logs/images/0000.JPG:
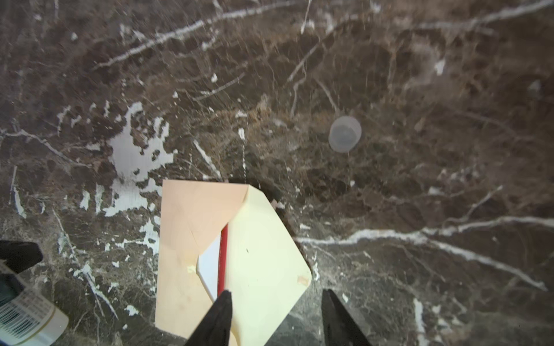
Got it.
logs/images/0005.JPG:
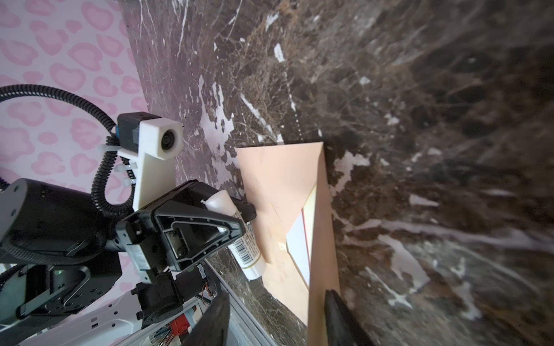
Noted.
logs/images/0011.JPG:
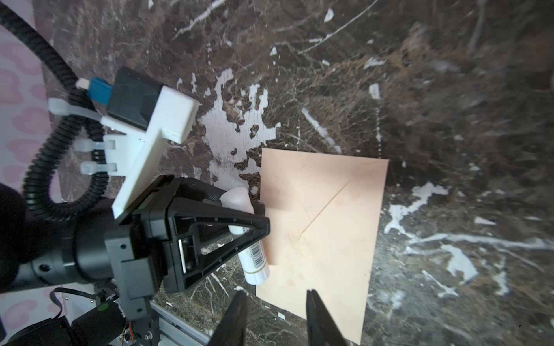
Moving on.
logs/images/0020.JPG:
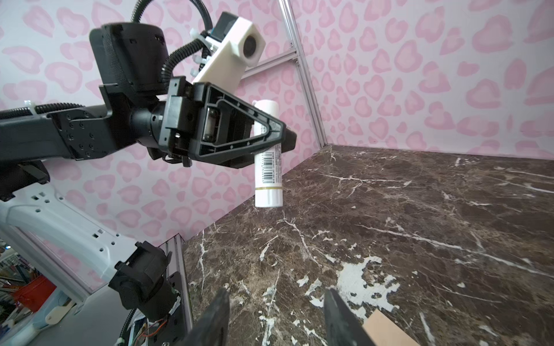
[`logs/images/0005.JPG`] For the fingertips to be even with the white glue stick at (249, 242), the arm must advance 3.2 in.
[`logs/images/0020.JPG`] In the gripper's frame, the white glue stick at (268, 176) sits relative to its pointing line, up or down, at 0.4 in up.
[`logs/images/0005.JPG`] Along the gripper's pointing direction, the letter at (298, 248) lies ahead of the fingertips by 2.2 in.
